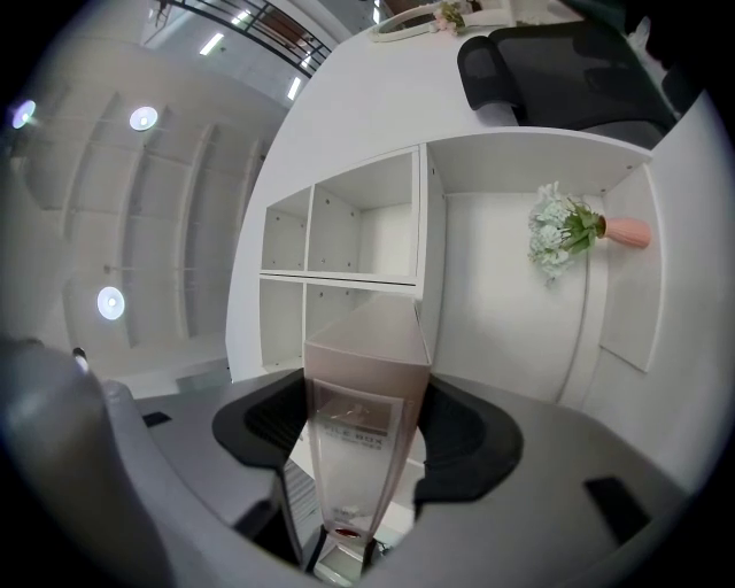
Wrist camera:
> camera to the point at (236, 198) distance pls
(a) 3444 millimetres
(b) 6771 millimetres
(a) 3444 millimetres
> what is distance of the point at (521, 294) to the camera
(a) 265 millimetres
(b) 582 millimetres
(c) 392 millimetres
(c) 392 millimetres
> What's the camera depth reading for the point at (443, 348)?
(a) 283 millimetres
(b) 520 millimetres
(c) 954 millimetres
(b) 520 millimetres
